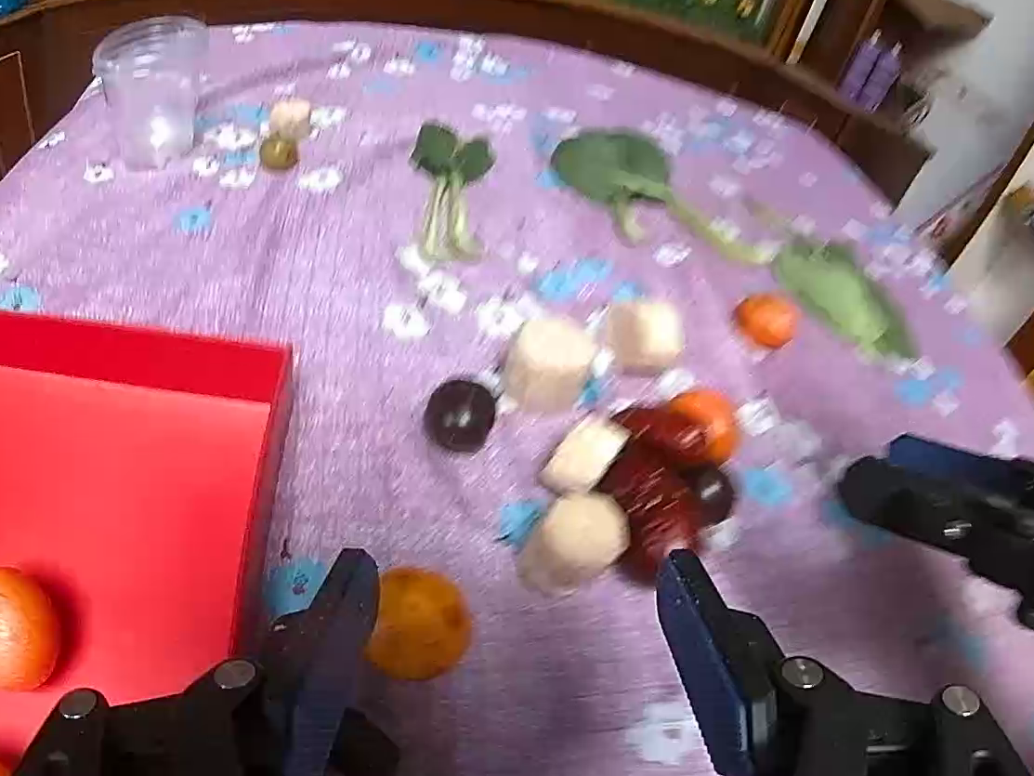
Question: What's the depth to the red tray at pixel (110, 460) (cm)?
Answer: approximately 16.8 centimetres

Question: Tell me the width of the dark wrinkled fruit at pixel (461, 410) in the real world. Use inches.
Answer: approximately 1.0 inches

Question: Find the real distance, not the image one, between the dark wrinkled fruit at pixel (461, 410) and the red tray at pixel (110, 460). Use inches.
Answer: approximately 5.3 inches

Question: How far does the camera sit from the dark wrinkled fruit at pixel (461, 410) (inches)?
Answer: approximately 8.1 inches

